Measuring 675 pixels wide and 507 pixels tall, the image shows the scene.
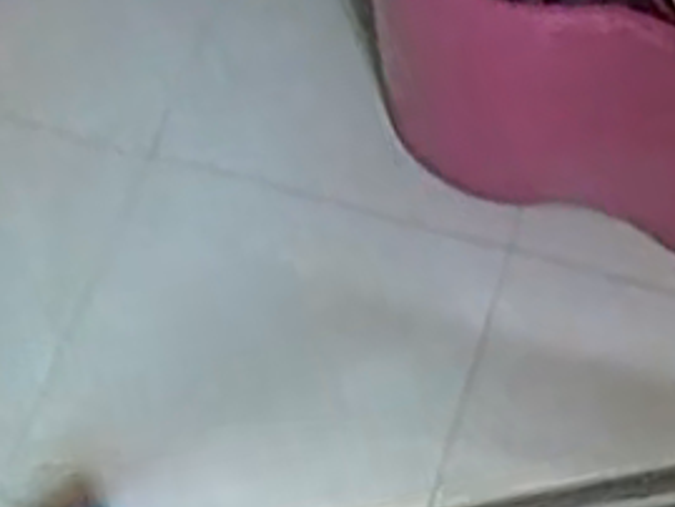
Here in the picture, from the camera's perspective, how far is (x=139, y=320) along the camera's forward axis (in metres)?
1.229

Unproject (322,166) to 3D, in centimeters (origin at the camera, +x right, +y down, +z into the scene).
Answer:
(-1.2, -6.8, 127.3)

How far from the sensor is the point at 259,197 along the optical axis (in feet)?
4.145

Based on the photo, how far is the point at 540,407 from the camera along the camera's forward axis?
3.779 ft

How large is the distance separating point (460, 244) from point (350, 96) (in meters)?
0.148

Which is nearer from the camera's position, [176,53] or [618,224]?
[618,224]

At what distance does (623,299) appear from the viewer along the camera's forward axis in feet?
3.975

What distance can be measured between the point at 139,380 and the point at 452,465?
9.49 inches

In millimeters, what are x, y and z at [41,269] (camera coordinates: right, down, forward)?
(-223, 12, 1235)

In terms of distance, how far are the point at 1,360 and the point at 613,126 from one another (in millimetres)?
482

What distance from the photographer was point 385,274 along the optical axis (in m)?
1.245

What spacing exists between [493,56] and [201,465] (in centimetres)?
36.9

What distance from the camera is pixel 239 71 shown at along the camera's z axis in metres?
1.285

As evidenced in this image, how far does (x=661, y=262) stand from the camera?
1.225m

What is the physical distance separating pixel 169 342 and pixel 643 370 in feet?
1.141

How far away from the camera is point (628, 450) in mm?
1124

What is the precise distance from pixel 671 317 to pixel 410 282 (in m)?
0.196

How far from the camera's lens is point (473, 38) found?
41.01 inches

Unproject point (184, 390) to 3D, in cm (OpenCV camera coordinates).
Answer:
(-11.2, 10.0, 121.1)
